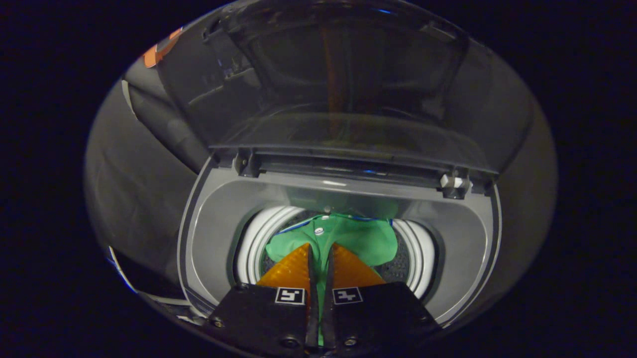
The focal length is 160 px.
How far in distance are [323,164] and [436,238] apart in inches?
6.91

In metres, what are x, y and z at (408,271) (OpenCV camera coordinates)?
(0.102, 0.123, 0.140)

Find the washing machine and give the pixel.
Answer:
(209,214)

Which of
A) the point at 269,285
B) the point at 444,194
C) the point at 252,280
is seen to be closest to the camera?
the point at 269,285

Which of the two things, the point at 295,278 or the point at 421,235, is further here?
the point at 421,235

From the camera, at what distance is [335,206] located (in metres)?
0.17

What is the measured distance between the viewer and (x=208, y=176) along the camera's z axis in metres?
0.19

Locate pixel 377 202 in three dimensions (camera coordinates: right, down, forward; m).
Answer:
(0.052, 0.024, 0.147)

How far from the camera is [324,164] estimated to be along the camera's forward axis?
0.532 ft

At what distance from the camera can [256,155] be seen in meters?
0.17

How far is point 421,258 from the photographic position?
0.14m

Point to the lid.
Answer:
(343, 84)

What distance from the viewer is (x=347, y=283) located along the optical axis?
0.253 ft

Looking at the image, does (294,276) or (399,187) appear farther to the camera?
(399,187)

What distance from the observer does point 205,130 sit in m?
0.14

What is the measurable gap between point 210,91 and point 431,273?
32.7cm

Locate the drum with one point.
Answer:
[253, 249]

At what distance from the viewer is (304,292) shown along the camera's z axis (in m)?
0.06

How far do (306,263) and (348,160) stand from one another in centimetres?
11.1
